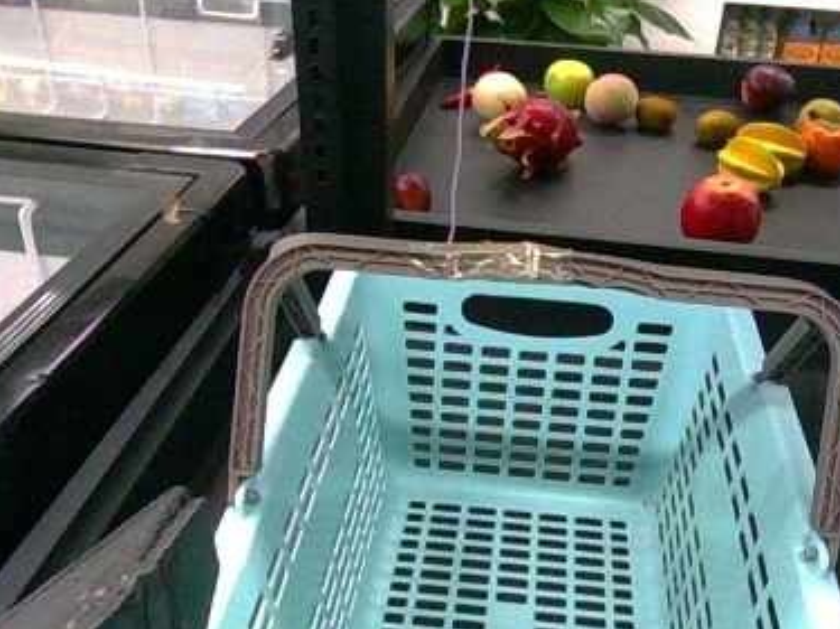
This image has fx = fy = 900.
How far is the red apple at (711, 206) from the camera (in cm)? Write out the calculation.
Actual span ≈ 9.0 cm
Edges: (685, 204), (761, 211)
Span in the image = √((761 - 685)² + (211 - 204)²) = 76 px
Depth = focal length · actual span / span in the image = 900 · 9.0 / 76 = 106.6 cm
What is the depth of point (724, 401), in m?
0.574
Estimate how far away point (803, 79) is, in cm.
154.5
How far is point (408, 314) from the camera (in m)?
0.658
